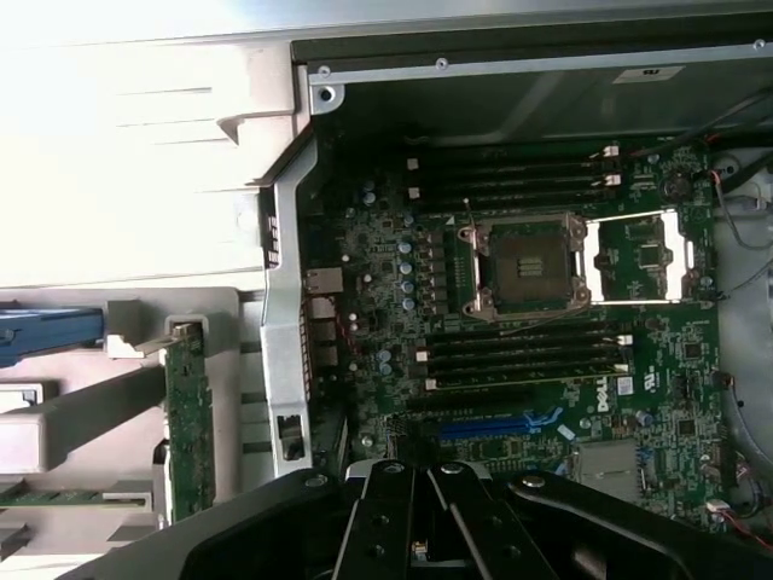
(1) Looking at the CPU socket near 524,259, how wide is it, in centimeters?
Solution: approximately 8.1 centimeters
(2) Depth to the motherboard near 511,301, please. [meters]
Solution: approximately 0.351 meters
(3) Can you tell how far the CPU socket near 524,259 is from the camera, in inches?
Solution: approximately 13.8 inches
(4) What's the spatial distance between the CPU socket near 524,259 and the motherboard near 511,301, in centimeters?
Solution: approximately 3.3 centimeters
